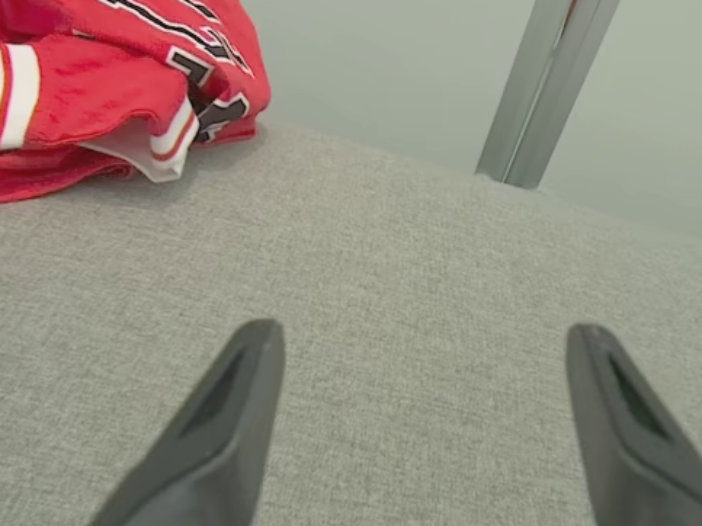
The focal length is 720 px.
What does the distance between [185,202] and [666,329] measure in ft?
0.761

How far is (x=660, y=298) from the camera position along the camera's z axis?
1.157 feet

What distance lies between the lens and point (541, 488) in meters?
0.229

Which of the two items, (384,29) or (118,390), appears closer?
(118,390)

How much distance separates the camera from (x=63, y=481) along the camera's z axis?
200 millimetres

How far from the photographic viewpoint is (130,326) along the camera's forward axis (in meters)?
0.254

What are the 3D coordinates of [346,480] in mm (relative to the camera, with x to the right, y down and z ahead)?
(-1, 67, 218)

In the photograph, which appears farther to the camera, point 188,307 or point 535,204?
point 535,204

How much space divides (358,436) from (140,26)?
21.4cm

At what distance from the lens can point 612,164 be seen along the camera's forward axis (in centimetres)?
74.5

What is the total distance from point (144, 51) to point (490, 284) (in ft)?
0.613

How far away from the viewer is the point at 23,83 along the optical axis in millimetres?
307

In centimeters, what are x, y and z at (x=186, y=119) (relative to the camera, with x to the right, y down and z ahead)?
(-7.3, -6.4, 32.8)

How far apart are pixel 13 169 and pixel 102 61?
0.202 feet

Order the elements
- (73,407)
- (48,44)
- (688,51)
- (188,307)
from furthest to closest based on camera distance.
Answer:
(688,51), (48,44), (188,307), (73,407)

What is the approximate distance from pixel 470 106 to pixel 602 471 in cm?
68.6

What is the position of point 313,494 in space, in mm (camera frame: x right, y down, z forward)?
(-11, 70, 211)

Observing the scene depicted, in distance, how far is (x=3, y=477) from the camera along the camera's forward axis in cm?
19.8

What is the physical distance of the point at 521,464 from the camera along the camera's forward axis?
23.6 cm

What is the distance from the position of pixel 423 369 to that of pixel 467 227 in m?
0.126

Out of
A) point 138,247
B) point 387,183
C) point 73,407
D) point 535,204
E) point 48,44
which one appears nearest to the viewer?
point 73,407

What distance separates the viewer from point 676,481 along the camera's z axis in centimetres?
7.2
